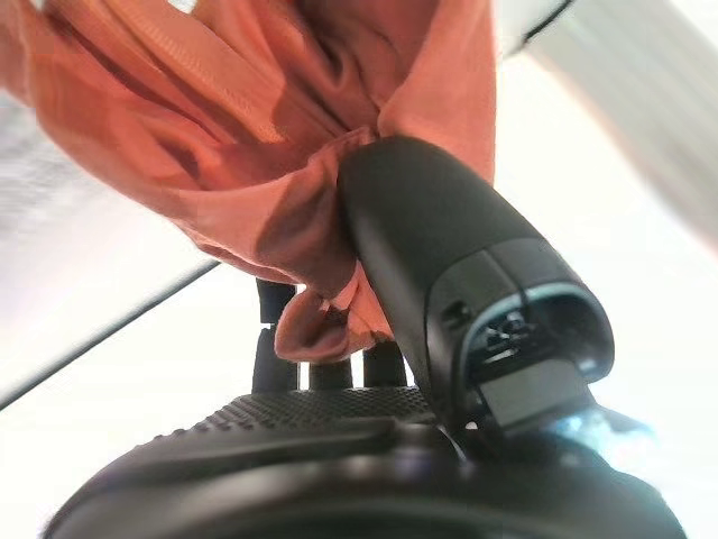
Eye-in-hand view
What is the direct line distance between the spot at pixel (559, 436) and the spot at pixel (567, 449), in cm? 0.2 cm.
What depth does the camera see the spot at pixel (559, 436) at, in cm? 4.7 cm.
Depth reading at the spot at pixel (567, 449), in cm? 4.7 cm.
